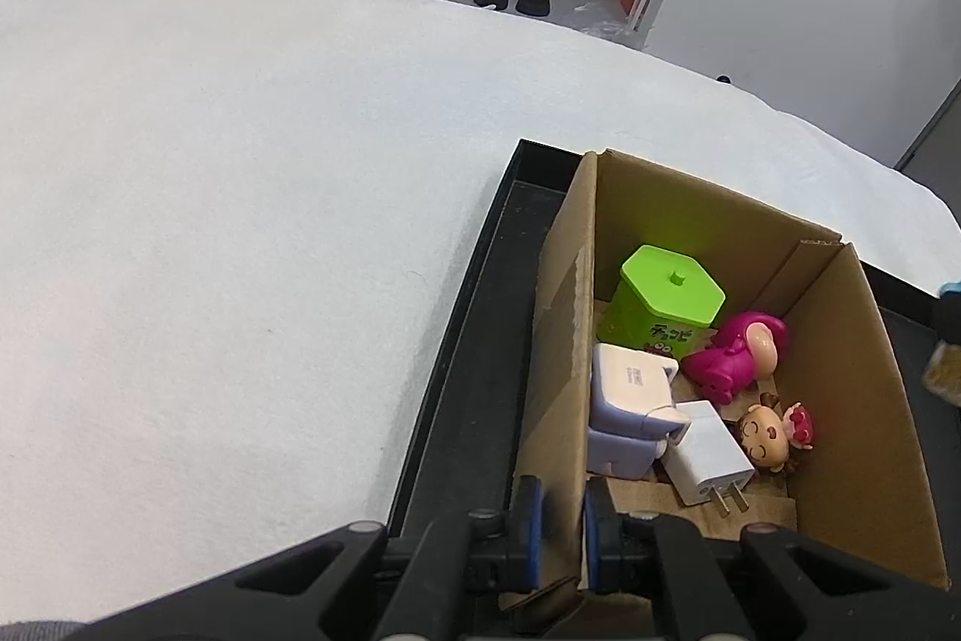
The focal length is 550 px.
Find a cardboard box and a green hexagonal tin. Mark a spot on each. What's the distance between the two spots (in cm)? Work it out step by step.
Cardboard box: pixel (857, 384), depth ≈ 23.5 cm
Green hexagonal tin: pixel (670, 303), depth ≈ 25.7 cm
Offset across the image ≈ 9.7 cm
Depth offset = 25.7 - 23.5 = 2.2 cm
Total distance = sqrt(offset across the image^2 + depth offset^2) = sqrt(9.7^2 + 2.2^2) = 9.9 cm
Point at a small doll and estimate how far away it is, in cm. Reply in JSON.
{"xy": [772, 439], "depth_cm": 25.3}
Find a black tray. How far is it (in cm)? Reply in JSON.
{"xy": [468, 347], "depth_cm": 28.0}
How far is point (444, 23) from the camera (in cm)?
48.4
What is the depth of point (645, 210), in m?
0.267
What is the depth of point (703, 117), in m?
0.502
